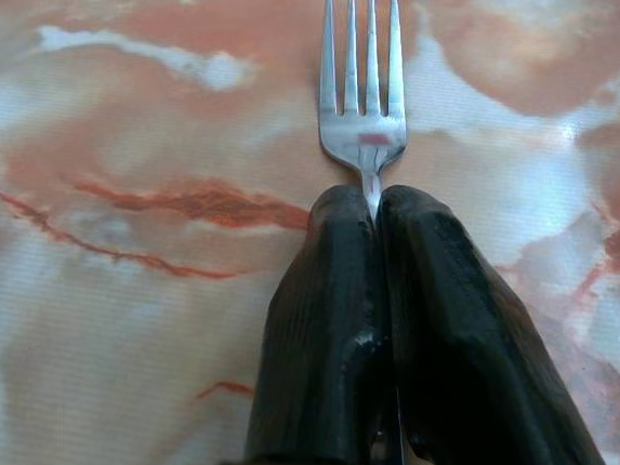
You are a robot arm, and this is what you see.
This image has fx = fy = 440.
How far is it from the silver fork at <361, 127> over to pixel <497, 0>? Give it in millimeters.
74 mm
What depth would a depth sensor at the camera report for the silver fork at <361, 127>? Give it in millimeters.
129 mm
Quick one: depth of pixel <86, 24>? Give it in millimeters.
145 mm
